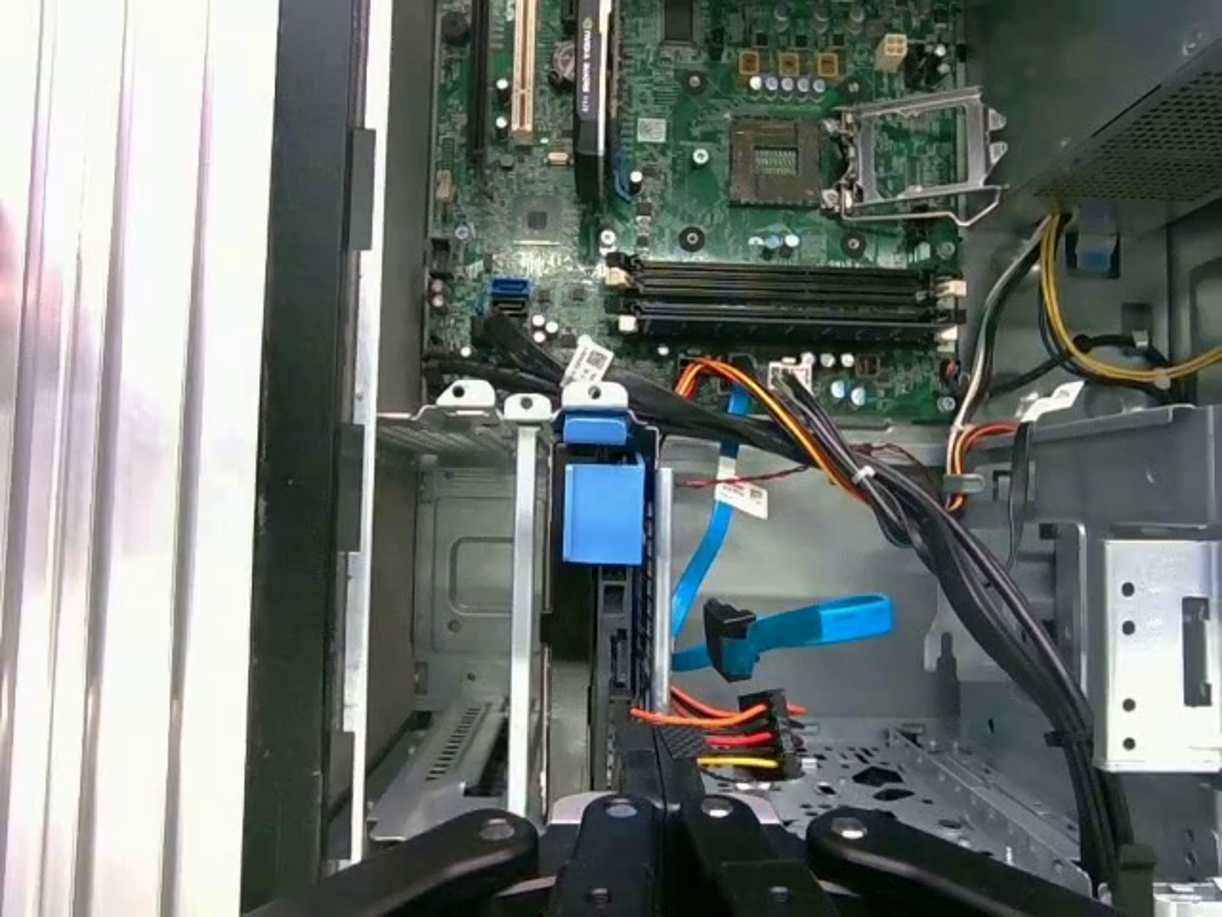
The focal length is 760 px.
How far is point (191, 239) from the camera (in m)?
0.363
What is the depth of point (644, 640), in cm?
21.0
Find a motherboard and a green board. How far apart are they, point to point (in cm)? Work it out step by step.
Motherboard: pixel (642, 161), depth ≈ 34.9 cm
Green board: pixel (510, 214), depth ≈ 34.6 cm
Difference in the image plane ≈ 6.6 cm
Depth difference = 34.9 - 34.6 = 0.3 cm
Total distance = sqrt(difference in the image plane^2 + depth difference^2) = sqrt(6.6^2 + 0.3^2) = 6.6 cm
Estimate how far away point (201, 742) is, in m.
0.351
